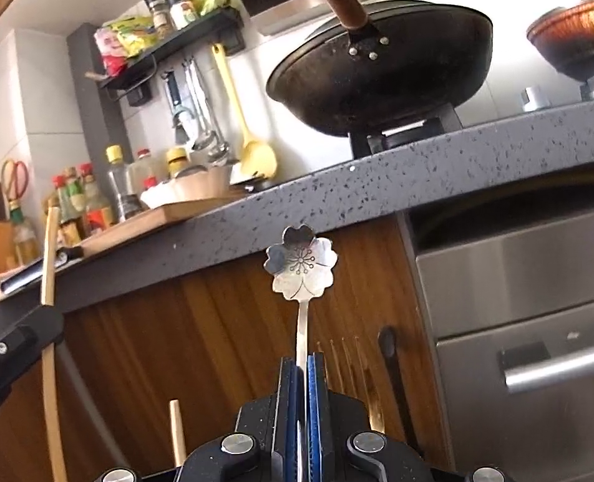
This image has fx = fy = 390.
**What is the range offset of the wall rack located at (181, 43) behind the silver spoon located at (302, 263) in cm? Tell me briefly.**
69.4 centimeters more distance.

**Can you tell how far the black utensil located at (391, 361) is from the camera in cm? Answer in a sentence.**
Its depth is about 29.8 centimeters.

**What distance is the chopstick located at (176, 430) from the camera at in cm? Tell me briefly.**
16.8 centimeters.

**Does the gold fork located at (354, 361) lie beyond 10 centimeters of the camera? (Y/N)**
Y

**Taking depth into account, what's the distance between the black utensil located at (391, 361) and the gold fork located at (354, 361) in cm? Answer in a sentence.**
That's roughly 4.1 centimeters.

